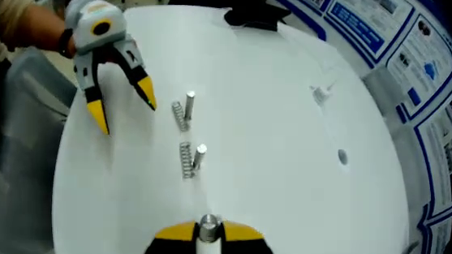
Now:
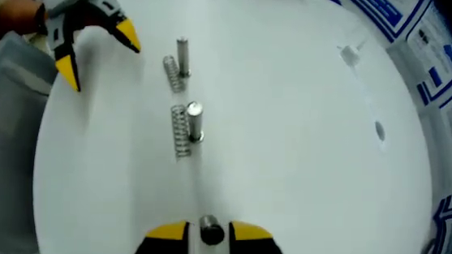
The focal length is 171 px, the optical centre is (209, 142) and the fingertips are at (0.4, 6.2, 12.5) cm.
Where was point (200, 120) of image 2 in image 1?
[204, 155]
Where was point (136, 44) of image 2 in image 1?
[153, 102]
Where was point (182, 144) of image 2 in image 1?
[188, 170]
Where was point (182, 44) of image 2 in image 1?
[190, 98]
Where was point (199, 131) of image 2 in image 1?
[201, 161]
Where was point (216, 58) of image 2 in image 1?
[211, 104]
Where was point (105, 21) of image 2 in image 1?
[127, 71]
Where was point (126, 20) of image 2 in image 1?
[147, 77]
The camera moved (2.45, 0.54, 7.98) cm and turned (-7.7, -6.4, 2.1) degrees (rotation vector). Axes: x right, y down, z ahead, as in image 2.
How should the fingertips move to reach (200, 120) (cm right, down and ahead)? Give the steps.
In image 1: (204, 155)
Lens distortion: small
Without the rotation = (204, 155) rotated by (7.7, 6.4, -2.1) degrees = (223, 132)
Disparity in x = 223 - 200 = 23 px
Pixels from centre = 223 - 209 = 14 px
Depth = (focal length · move right - pixels from centre · move ahead) / disparity = (171 · 2.45 - 14 · 7.98) / 23 = (418.95 - 111.72) / 23 = 307.23 / 23 = 13.4 cm
Right of the camera = (x - centre x) · depth / focal length = (200 - 209) · 13.4 / 171 = -0.7 cm
Down from the camera = (y - centre y) · depth / focal length = (120 - 142) · 13.4 / 171 = -1.7 cm
Offset = (right, down, depth) - fingertips = (-0.7, -1.7, 13.4) - (0.4, 6.2, 12.5) = (-1.1, -7.9, 0.9) cm
Would closing now pinch that exact spot? no
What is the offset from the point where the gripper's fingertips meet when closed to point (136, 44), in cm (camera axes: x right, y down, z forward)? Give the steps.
In image 1: (153, 102)
Lens distortion: too large to triangulate
Depth ≈ 16.0 cm
Right of the camera ≈ -8.4 cm
Down from the camera ≈ -11.2 cm
Offset = (right, down, depth) - fingertips = (-8.4, -11.2, 16.0) - (0.4, 6.2, 12.5) = (-8.8, -17.4, 3.5) cm
Would closing now pinch that exact spot? no
